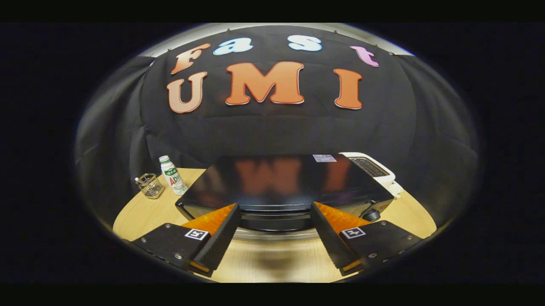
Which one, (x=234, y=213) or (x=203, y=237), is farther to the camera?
(x=234, y=213)

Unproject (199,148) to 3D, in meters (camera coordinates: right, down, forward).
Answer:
(-0.480, -0.073, 0.775)

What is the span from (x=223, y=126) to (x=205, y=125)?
4.64 inches

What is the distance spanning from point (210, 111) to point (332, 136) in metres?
0.696

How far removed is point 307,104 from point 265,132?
27.8 centimetres

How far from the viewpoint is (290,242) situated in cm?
26.9

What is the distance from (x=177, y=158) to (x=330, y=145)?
3.325 feet

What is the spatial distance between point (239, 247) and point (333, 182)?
0.269 metres

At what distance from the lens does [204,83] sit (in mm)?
592

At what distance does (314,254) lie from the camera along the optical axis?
0.744 ft

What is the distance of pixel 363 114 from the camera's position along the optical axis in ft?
2.097

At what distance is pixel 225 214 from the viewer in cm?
12.6

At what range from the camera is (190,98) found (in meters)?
0.632

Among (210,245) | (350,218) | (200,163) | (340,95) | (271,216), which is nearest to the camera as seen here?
(210,245)

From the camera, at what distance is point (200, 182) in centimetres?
22.0

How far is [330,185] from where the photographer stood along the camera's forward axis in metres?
0.212

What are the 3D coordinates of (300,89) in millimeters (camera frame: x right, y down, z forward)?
(119, -395, 605)

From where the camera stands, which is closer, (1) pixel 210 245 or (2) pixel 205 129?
(1) pixel 210 245

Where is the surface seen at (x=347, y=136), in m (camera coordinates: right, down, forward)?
(0.398, -0.145, 0.704)

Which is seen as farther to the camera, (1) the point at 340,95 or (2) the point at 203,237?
(1) the point at 340,95

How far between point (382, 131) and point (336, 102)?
38.5cm

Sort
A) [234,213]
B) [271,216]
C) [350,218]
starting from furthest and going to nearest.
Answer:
1. [271,216]
2. [234,213]
3. [350,218]

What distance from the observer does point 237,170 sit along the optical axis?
0.265 metres
